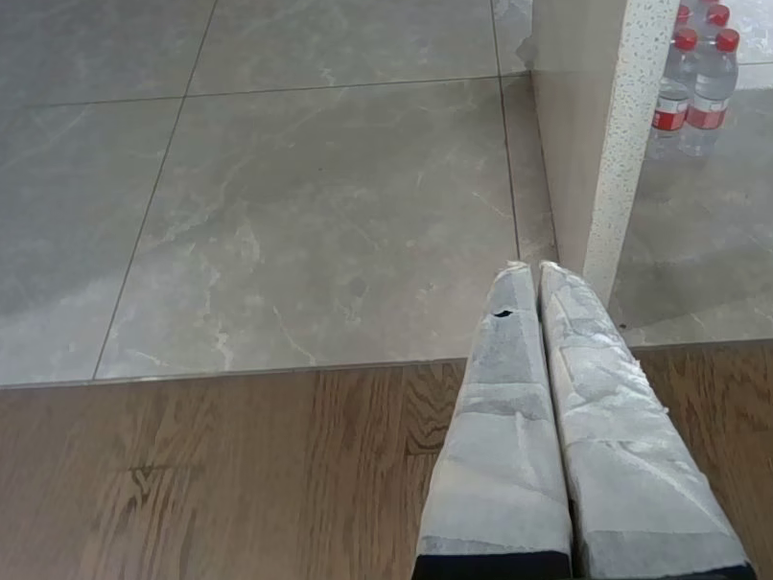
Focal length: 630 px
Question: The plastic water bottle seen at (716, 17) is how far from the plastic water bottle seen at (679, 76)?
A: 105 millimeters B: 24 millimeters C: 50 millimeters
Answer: A

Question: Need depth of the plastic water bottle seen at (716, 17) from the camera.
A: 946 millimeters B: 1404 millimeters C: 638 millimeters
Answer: A

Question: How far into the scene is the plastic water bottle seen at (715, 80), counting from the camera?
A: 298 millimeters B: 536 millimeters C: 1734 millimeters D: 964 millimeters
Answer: D

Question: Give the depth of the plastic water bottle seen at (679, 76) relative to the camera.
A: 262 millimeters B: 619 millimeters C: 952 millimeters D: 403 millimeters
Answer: C

